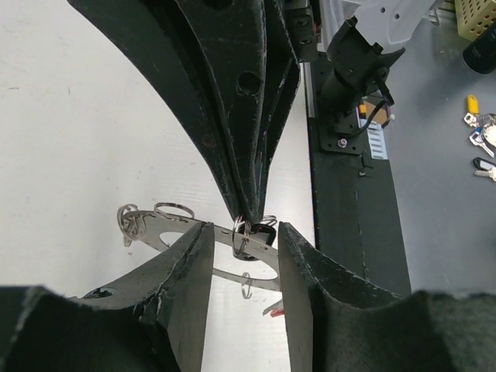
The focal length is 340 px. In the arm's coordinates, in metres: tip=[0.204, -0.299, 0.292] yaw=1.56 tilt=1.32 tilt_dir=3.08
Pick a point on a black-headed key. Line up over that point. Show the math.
Black-headed key: pixel (263, 233)
Spot straight below the gripper: (231, 249)
Error right in the image ≈ 0.016 m
Error up in the image ≈ 0.007 m
Image right, in the arm's axes = (cos(yaw), sin(yaw)) = (cos(1.56), sin(1.56)) = (0.011, 1.000)
Image up, in the arm's axes = (-sin(yaw), cos(yaw)) = (-1.000, 0.011)
Move = error right × image right + error up × image up = 0.016 × (0.011, 1.000) + 0.007 × (-1.000, 0.011) = (-0.007, 0.016) m
New position = tip + move = (0.204, -0.299) + (-0.007, 0.016) = (0.197, -0.283) m
Distance to move = √((-0.007)² + 0.016²) = 0.017 m
Lined up before moving (within 0.02 m)? 0.017 < 0.02, so yes
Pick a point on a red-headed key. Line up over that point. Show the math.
Red-headed key: pixel (274, 311)
Spot straight below the gripper: (231, 249)
Error right in the image ≈ 0.090 m
Error up in the image ≈ -0.010 m
Image right, in the arm's axes = (cos(yaw), sin(yaw)) = (cos(1.56), sin(1.56)) = (0.011, 1.000)
Image up, in the arm's axes = (-sin(yaw), cos(yaw)) = (-1.000, 0.011)
Move = error right × image right + error up × image up = 0.090 × (0.011, 1.000) + (-0.010) × (-1.000, 0.011) = (0.011, 0.090) m
New position = tip + move = (0.204, -0.299) + (0.011, 0.090) = (0.215, -0.209) m
Distance to move = √(0.011² + 0.090²) = 0.091 m
Lined up before moving (within 0.02 m)? 0.091 ≥ 0.02, so no
